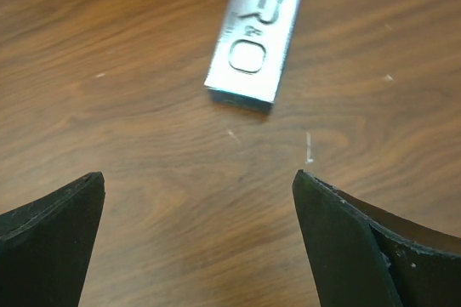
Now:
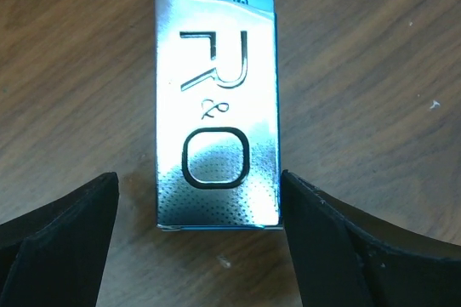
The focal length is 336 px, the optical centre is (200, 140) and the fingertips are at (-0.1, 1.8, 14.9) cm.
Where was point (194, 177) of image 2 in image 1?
[232, 63]
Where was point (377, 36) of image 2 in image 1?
[364, 28]
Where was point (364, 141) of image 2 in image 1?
[337, 86]
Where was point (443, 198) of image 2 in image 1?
[377, 134]
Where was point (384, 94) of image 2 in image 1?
[358, 63]
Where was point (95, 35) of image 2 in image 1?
out of view
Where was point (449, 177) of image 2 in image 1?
[384, 123]
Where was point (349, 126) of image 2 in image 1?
[330, 75]
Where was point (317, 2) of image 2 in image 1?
out of view
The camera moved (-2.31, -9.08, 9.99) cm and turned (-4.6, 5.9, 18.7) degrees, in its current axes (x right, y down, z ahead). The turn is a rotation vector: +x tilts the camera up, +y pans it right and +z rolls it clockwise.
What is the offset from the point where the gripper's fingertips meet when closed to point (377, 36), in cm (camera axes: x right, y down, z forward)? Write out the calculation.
Match in image 1: (364, 28)
Lens distortion: small
Without the rotation = (364, 28) rotated by (4.6, -5.9, -18.7) degrees = (281, -39)
Shift in x = 281 - 377 = -96 px
Pixels from centre = 281 - 200 = 81 px
Depth = (focal length * move right - pixels from centre * move ahead) / shift = (336 * (-2.31) - 81 * 9.99) / (-96) = (-776.16 - 809.19) / (-96) = -1585.35 / (-96) = 16.5 cm
Right of the camera = (x - centre x) * depth / focal length = (377 - 200) * 16.5 / 336 = 8.7 cm
Down from the camera = (y - centre y) * depth / focal length = (36 - 140) * 16.5 / 336 = -5.1 cm
Offset = (right, down, depth) - fingertips = (8.7, -5.1, 16.5) - (-0.1, 1.8, 14.9) = (8.8, -6.9, 1.6) cm
Would the fingertips close on that exact spot? no
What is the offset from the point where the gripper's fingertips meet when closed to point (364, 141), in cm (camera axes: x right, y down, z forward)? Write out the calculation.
Match in image 1: (337, 86)
Lens distortion: small
Without the rotation = (337, 86) rotated by (4.6, -5.9, -18.7) degrees = (273, 25)
Shift in y = 25 - 141 = -116 px
Pixels from centre = 25 - 140 = -115 px
Depth = (focal length * move down - pixels from centre * move ahead) / shift = (336 * (-9.08) - (-115) * 9.99) / (-116) = (-3050.88 - (-1148.85)) / (-116) = -1902.03 / (-116) = 16.4 cm
Right of the camera = (x - centre x) * depth / focal length = (364 - 200) * 16.4 / 336 = 8.0 cm
Down from the camera = (y - centre y) * depth / focal length = (141 - 140) * 16.4 / 336 = 0.0 cm
Offset = (right, down, depth) - fingertips = (8.0, 0.0, 16.4) - (-0.1, 1.8, 14.9) = (8.1, -1.8, 1.5) cm
Would the fingertips close on that exact spot? no
